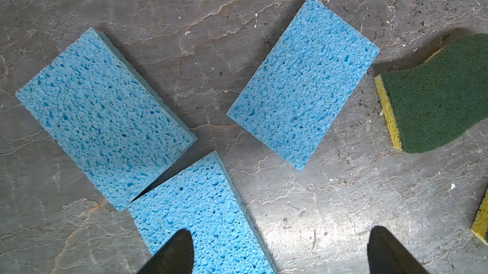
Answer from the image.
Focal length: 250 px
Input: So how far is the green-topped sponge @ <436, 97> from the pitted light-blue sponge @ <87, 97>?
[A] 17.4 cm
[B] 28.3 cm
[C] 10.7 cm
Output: [B] 28.3 cm
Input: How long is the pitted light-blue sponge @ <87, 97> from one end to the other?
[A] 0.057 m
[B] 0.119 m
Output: [B] 0.119 m
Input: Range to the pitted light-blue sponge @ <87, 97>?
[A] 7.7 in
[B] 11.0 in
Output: [A] 7.7 in
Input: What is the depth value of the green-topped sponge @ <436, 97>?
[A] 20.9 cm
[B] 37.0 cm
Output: [A] 20.9 cm
